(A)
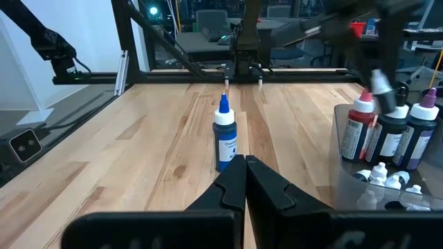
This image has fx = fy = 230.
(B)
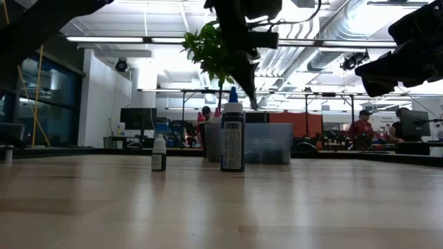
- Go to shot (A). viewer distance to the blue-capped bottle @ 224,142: 12.4 in
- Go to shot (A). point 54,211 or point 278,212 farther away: Point 54,211
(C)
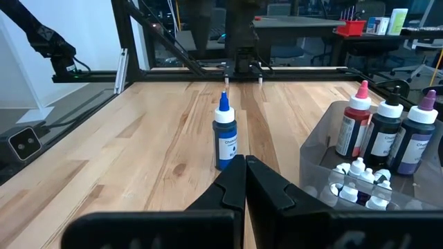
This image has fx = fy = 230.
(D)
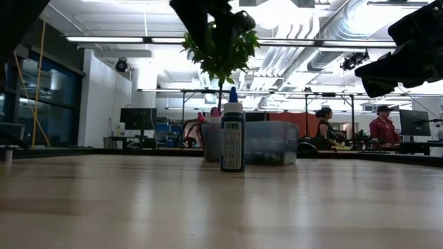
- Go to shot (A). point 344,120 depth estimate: 13.7 in
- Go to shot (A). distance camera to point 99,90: 30.7 in
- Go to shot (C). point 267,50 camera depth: 40.9 in
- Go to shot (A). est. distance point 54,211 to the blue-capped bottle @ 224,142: 9.2 in
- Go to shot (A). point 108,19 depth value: 132.2 in
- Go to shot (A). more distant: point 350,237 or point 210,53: Point 210,53
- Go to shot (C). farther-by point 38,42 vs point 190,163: 12.0 in
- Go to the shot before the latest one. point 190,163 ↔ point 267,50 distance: 32.6 in
